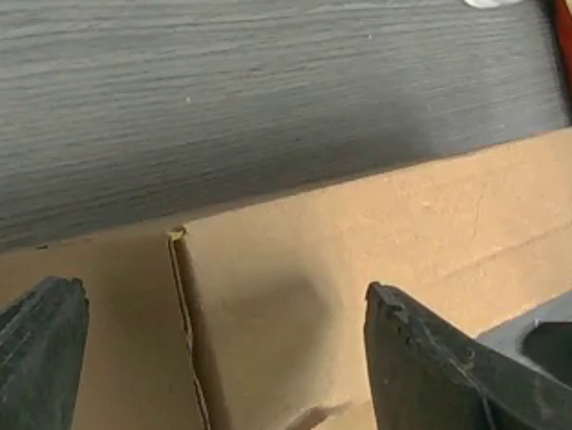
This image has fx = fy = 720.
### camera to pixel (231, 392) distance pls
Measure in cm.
13.9 cm.

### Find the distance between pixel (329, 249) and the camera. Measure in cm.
16.7 cm.

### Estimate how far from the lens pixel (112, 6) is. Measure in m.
0.224 m.

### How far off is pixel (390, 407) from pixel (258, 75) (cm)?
16.9 cm.

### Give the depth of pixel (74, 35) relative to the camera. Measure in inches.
8.4 in.

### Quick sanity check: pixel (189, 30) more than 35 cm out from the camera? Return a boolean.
False

